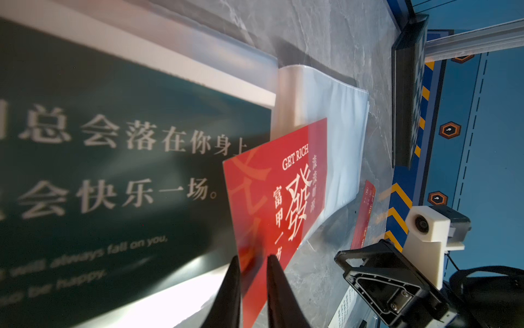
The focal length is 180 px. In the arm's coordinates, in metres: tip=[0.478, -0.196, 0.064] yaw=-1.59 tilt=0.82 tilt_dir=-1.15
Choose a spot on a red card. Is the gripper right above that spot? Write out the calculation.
Red card: pixel (275, 176)
Where the gripper would land: (251, 261)
Offset right in the image ≈ 0.027 m
Offset up in the image ≈ 0.039 m
Image right, in the arm's axes = (cos(yaw), sin(yaw)) = (cos(-1.59), sin(-1.59)) = (-0.019, -1.000)
Image up, in the arm's axes = (-sin(yaw), cos(yaw)) = (1.000, -0.019)
Move = offset right × image right + offset up × image up = 0.027 × (-0.019, -1.000) + 0.039 × (1.000, -0.019) = (0.038, -0.028) m
New position = tip + move = (0.478, -0.196) + (0.038, -0.028) = (0.516, -0.224) m
Distance to move = √(0.038² + (-0.028)²) = 0.047 m
Lined up (within 0.02 m)? 0.047 ≥ 0.02, so no
